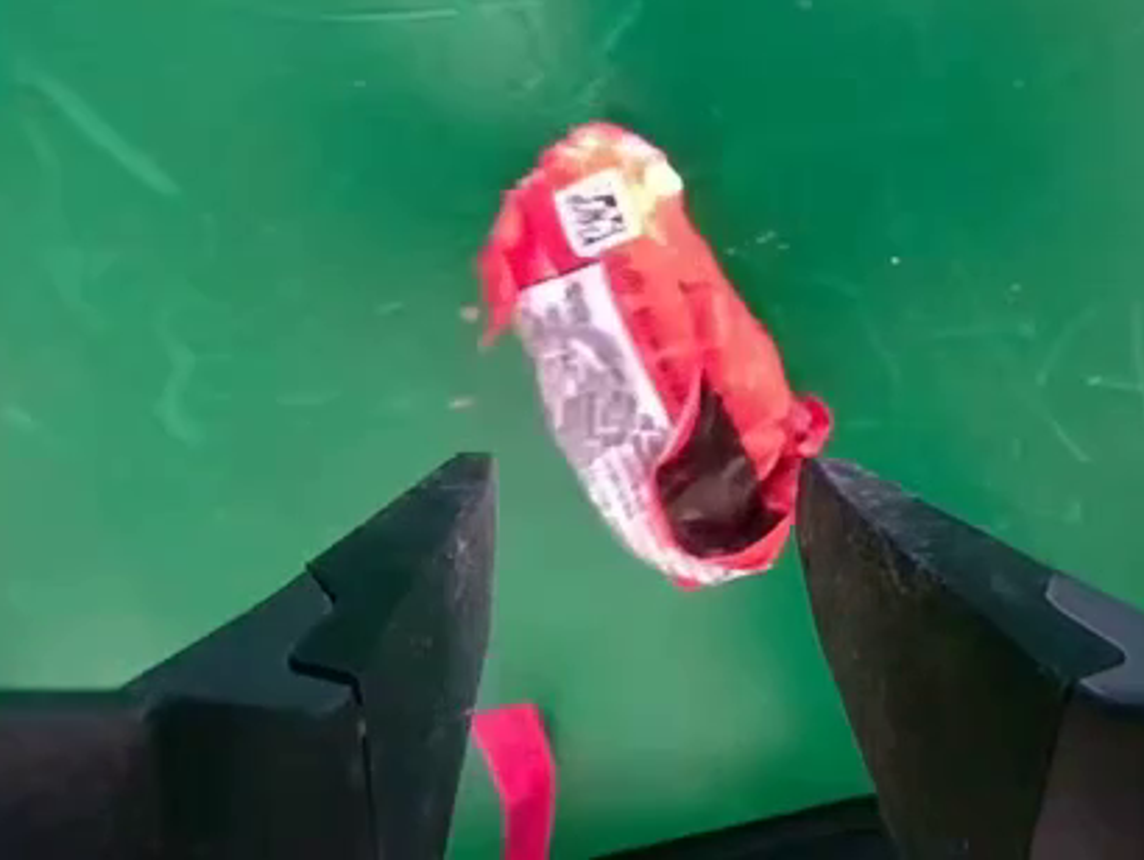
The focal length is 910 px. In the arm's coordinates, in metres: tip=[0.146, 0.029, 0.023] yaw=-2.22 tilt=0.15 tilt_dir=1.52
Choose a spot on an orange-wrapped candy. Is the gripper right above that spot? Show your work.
Orange-wrapped candy: pixel (685, 428)
Going straight down, the gripper lands at: (678, 461)
Gap right in the image ≈ 0.001 m
Gap up in the image ≈ 0.005 m
Image right, in the arm's axes = (cos(yaw), sin(yaw)) = (cos(-2.22), sin(-2.22)) = (-0.605, -0.797)
Image up, in the arm's axes = (-sin(yaw), cos(yaw)) = (0.797, -0.605)
Move = gap right × image right + gap up × image up = 0.001 × (-0.605, -0.797) + 0.005 × (0.797, -0.605) = (0.003, -0.004) m
Goal = tip + move = (0.146, 0.029) + (0.003, -0.004) = (0.149, 0.025) m
Length of the move = √(0.003² + (-0.004)²) = 0.005 m
Lined up (within 0.02 m)? 0.005 < 0.02, so yes
